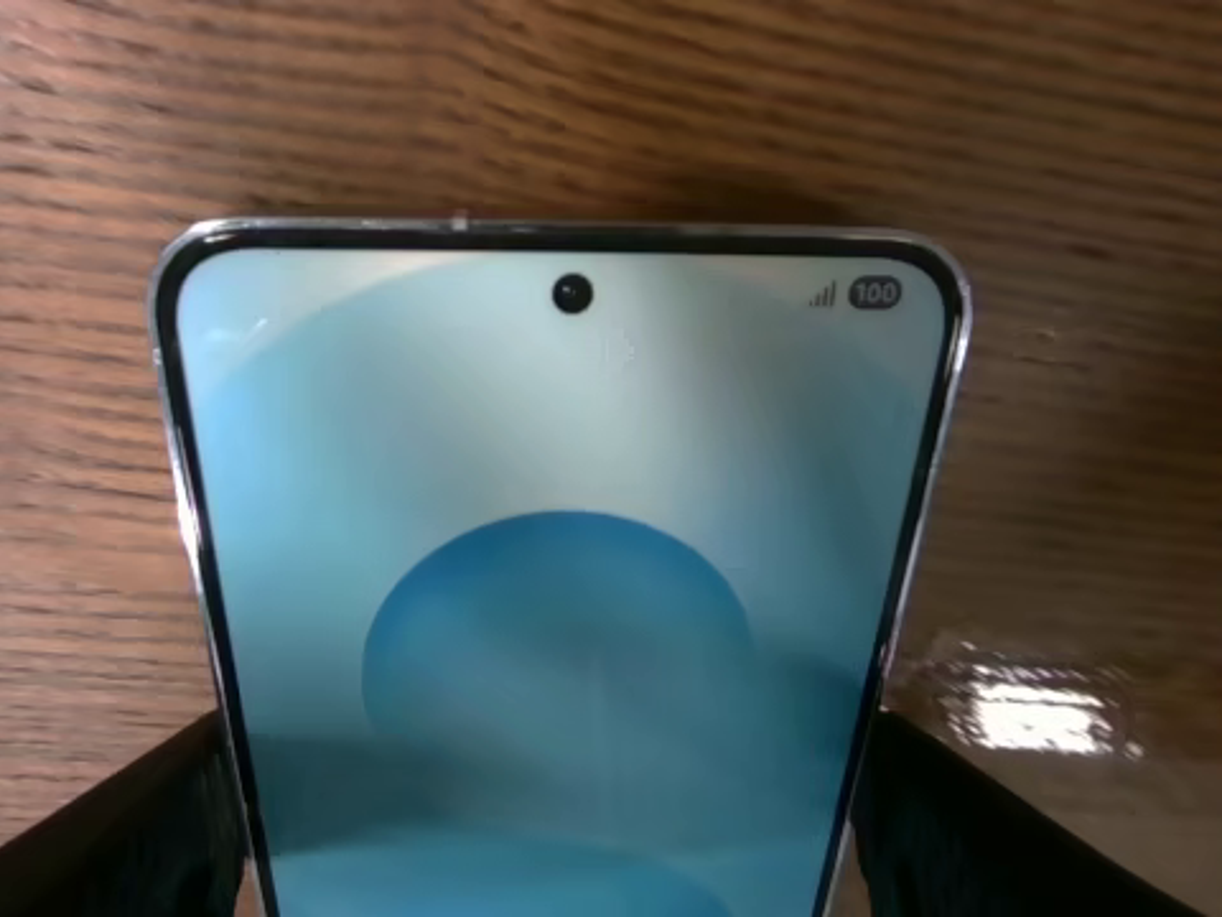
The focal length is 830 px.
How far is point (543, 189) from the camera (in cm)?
7.5
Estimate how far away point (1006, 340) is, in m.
0.085
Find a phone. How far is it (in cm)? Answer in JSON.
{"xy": [556, 436], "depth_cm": 7.4}
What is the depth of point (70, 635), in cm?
8.9
